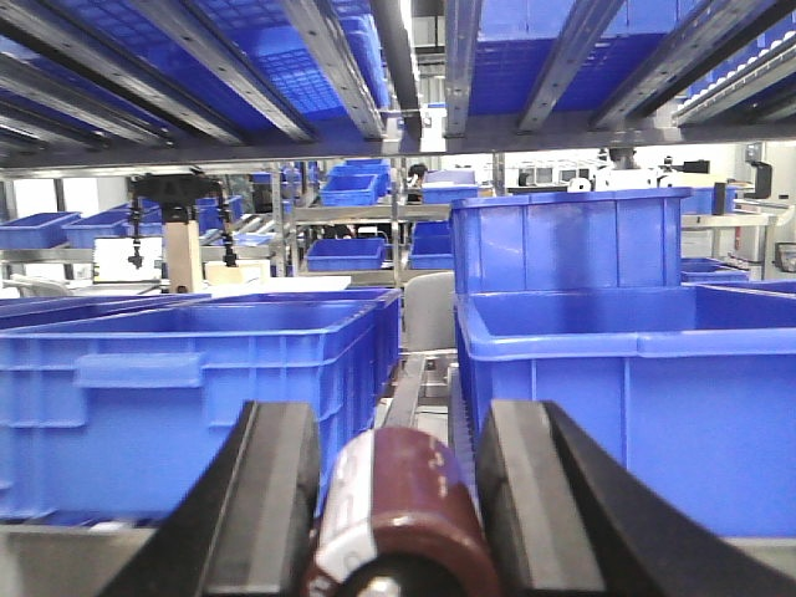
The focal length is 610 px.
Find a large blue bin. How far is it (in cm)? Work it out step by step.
Pixel: (603, 239)
Edges: (454, 244), (680, 236)
Span in the image = sqrt((680 - 454)**2 + (244 - 236)**2) = 226 px
Real span ~ 31.6 cm
Depth = focal length * real span / span in the image = 610 * 31.6 / 226 = 85.3 cm
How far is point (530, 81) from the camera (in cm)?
98.6
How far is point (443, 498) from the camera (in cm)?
9.6
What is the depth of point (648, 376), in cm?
42.6
